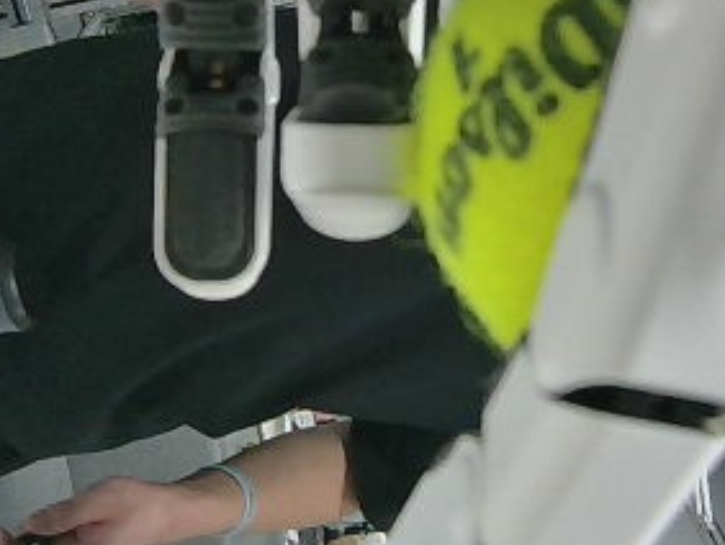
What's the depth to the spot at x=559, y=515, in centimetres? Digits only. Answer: 12.5
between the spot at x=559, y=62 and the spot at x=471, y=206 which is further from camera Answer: spot at x=471, y=206
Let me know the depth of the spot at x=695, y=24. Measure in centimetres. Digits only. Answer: 8.6
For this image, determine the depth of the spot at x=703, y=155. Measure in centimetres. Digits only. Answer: 9.1
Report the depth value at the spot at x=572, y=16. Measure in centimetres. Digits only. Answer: 11.1
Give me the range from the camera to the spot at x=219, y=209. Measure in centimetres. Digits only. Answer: 22.3
